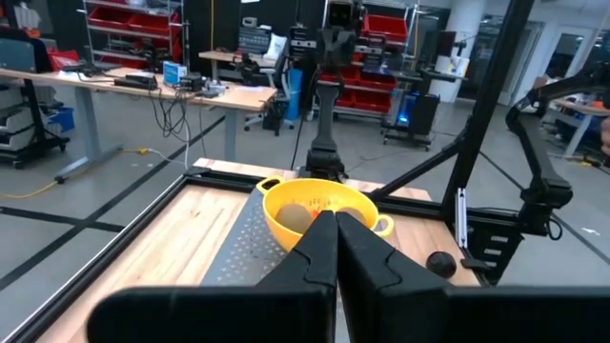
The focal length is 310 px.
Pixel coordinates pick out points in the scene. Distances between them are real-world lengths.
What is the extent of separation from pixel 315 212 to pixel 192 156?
2818mm

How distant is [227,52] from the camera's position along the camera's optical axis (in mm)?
4673

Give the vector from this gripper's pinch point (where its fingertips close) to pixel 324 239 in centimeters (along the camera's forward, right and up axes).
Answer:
(-2.8, -0.6, 0.2)

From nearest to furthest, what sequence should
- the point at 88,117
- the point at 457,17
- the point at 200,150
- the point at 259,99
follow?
the point at 259,99
the point at 88,117
the point at 200,150
the point at 457,17

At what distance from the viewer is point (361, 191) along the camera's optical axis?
949 mm

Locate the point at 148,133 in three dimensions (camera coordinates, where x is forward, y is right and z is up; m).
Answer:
(3.440, -1.785, 0.455)

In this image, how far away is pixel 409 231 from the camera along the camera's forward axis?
2.571 ft

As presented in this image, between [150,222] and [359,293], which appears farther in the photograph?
[150,222]

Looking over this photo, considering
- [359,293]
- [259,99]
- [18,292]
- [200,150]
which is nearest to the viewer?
[359,293]

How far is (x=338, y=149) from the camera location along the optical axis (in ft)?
12.17

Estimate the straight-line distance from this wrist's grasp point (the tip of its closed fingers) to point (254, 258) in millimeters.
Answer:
313

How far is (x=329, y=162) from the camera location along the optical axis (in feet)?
2.61

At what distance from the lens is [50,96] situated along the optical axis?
2710 millimetres

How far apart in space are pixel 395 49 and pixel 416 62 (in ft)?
1.27

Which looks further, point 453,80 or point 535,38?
point 535,38

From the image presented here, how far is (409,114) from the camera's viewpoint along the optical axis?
4109 mm

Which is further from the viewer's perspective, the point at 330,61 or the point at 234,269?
the point at 330,61

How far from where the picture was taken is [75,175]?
2.46 metres

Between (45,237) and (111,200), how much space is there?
48.2cm

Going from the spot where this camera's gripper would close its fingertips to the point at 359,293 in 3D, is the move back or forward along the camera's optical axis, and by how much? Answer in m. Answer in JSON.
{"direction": "back", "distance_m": 0.037}

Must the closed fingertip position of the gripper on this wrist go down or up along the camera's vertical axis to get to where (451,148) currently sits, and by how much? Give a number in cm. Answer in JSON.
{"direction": "up", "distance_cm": 8.5}

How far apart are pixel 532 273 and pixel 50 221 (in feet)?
10.21

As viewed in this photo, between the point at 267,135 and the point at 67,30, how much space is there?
3.43m

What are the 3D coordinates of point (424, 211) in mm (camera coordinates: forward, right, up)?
(858, 326, -102)

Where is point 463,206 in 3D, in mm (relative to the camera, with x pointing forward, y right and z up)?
(789, 401, -82)

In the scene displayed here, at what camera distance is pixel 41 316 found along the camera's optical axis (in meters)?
0.44

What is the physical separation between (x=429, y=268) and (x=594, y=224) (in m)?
3.13
